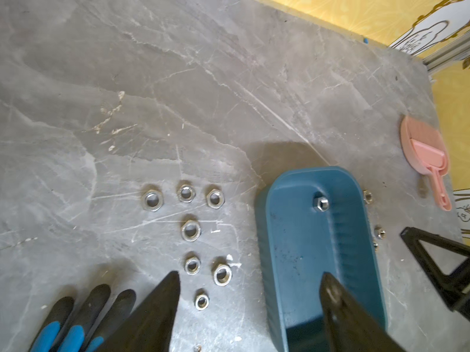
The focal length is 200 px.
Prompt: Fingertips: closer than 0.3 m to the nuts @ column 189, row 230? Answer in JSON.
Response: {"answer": true}

